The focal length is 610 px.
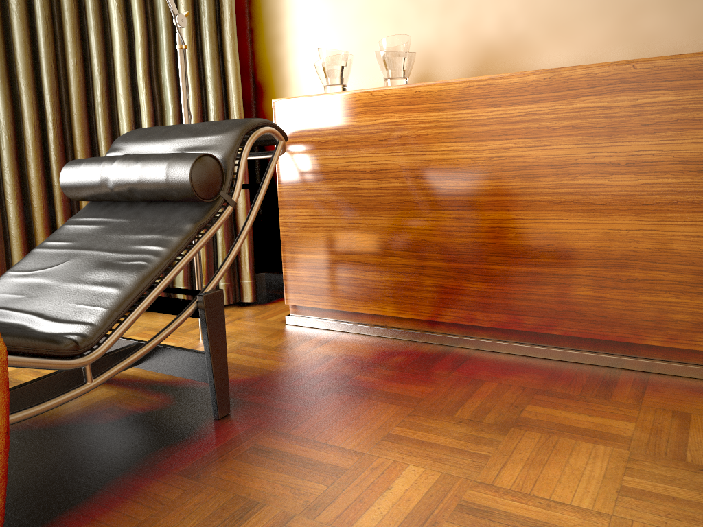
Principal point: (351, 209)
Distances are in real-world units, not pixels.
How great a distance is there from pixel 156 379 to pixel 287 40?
163 cm

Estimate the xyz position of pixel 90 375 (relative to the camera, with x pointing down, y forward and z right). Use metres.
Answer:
(0.36, 1.30, -0.56)

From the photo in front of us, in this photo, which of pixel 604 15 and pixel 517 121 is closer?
pixel 517 121

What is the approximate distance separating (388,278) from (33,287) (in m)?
1.13

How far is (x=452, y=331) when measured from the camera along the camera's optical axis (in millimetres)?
2088

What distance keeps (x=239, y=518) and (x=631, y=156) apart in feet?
4.48

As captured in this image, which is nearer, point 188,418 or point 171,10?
point 188,418

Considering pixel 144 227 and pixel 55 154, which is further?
pixel 55 154

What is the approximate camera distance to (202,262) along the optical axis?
8.87 feet

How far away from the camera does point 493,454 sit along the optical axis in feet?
4.41

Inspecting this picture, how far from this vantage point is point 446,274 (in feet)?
6.71

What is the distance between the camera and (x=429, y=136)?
6.63 feet

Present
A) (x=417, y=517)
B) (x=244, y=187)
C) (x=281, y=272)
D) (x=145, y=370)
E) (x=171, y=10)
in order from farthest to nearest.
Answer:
(x=281, y=272)
(x=171, y=10)
(x=145, y=370)
(x=244, y=187)
(x=417, y=517)

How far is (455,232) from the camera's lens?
2.01 m

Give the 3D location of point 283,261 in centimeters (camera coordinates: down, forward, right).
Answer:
(21, 240, -27)

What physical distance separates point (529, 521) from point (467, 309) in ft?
3.12

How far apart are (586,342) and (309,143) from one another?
117cm

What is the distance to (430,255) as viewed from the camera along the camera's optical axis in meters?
2.07

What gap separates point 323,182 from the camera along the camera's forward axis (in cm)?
226

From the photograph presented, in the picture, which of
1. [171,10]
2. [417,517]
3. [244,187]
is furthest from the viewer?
[171,10]

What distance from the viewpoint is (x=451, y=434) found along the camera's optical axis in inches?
57.0

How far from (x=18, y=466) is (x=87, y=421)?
0.24 meters

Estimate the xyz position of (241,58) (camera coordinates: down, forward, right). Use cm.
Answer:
(-72, 292, -53)
